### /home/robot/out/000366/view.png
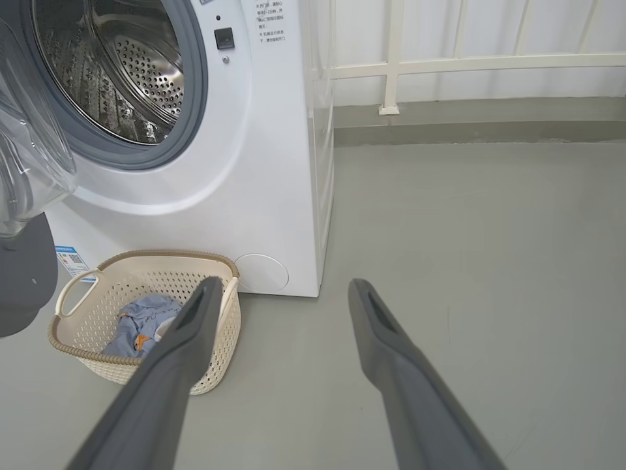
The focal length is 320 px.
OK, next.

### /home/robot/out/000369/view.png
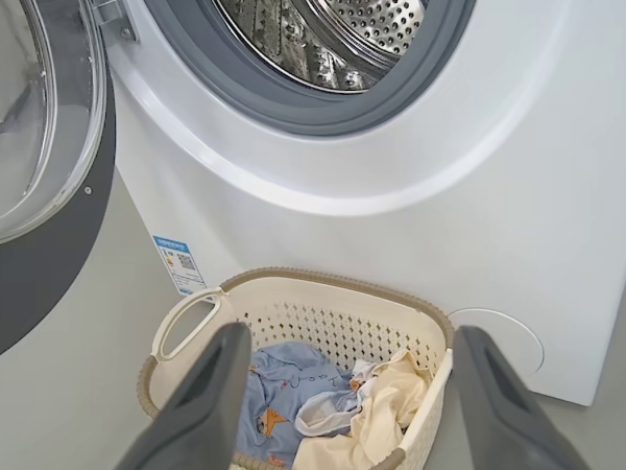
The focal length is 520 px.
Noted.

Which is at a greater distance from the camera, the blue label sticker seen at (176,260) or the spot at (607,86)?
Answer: The blue label sticker seen at (176,260).
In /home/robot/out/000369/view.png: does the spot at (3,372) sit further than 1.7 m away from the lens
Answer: No.
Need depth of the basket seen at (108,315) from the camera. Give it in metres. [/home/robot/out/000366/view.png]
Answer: About 0.560 m.
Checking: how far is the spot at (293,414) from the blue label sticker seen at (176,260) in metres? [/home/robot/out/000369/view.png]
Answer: About 0.309 m.
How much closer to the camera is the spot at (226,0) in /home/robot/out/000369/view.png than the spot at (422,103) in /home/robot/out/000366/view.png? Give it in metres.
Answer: 0.696 m.
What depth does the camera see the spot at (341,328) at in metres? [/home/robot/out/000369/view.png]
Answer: About 0.589 m.
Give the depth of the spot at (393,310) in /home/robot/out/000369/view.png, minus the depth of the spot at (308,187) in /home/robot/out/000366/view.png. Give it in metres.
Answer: 0.072 m.
